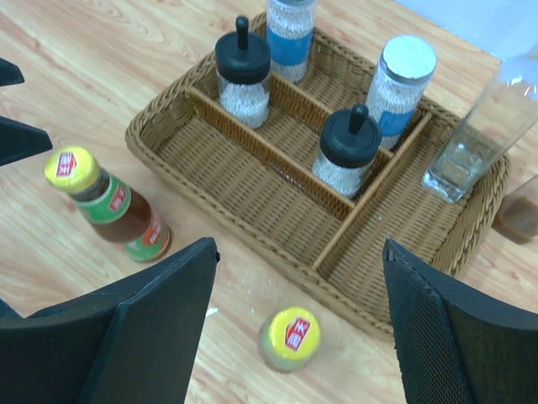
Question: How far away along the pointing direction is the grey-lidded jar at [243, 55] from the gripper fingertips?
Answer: 0.295 meters along the approach axis.

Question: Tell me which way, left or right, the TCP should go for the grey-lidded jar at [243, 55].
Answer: Should be left.

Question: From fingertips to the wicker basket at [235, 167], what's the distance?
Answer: The wicker basket at [235, 167] is 0.332 meters away.

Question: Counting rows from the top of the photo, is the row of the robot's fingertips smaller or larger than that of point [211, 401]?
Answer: The row number is smaller for the robot's fingertips.

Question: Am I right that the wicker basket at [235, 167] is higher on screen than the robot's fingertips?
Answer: Yes.

